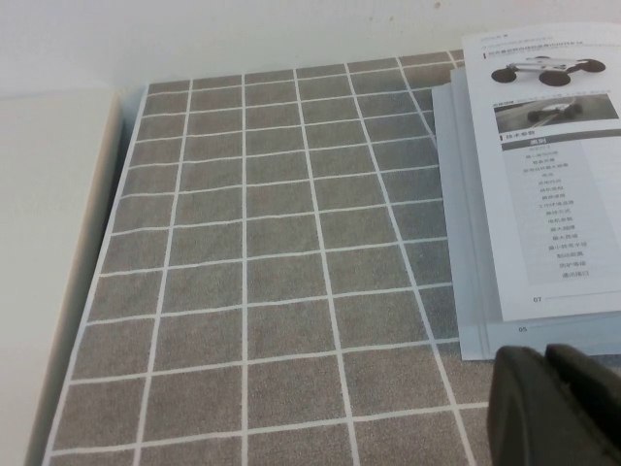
the spot at [428, 395] depth from viewpoint (mm)	295
closer to viewer the spot at [209, 129] vs the spot at [363, 181]	spot at [363, 181]
the spot at [428, 395] distance from the spot at [504, 450] (mm)	199
lens-to-spot at [504, 450] distance (mm)	103
excess range of the spot at [341, 227] relative to the spot at [330, 381] (mm)	95
the spot at [393, 221] observed depth (mm)	402
range the spot at [363, 181] to the spot at [330, 381] (mm)	183
